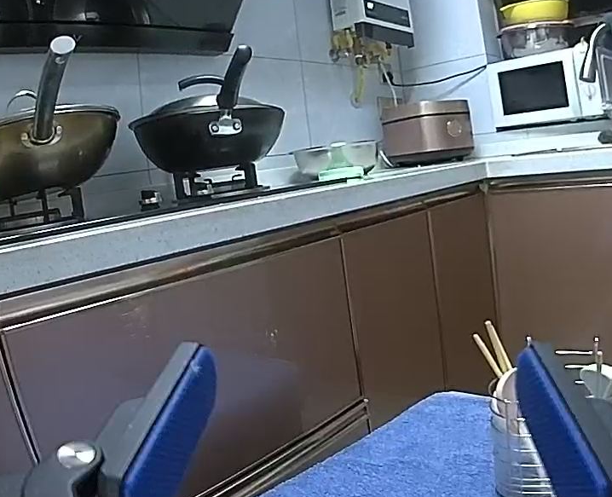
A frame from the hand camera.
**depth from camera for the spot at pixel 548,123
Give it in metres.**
1.605 m

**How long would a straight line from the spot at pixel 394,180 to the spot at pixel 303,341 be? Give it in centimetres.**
36.1 cm

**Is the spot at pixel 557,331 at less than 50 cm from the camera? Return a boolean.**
false

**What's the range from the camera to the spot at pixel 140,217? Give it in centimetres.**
70.6 cm

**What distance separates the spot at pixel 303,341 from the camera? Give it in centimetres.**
80.9 cm

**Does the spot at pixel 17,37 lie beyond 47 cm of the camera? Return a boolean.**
true

